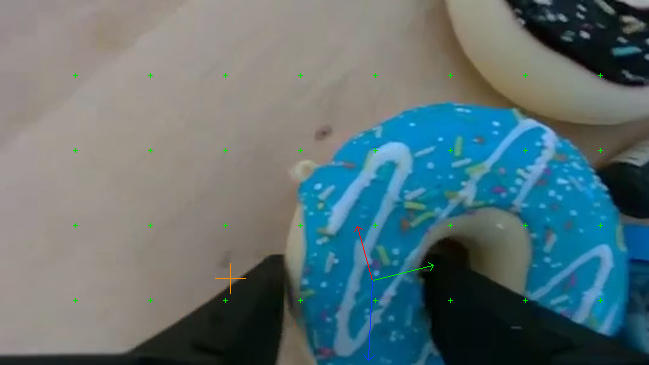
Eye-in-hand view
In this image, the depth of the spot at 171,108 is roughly 117mm.
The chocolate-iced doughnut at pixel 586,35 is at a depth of 96mm.
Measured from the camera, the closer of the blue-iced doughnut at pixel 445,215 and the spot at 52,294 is the blue-iced doughnut at pixel 445,215.
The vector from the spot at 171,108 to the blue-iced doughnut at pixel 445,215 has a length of 82mm.
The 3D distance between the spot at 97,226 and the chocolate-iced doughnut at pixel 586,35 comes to 138mm.
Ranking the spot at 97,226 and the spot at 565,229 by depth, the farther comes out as the spot at 97,226.
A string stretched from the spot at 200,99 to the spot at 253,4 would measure 32mm.
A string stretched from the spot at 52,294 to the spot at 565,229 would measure 137mm.
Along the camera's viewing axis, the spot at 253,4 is 120mm out.
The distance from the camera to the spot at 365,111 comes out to 121mm.
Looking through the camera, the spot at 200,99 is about 118mm away.
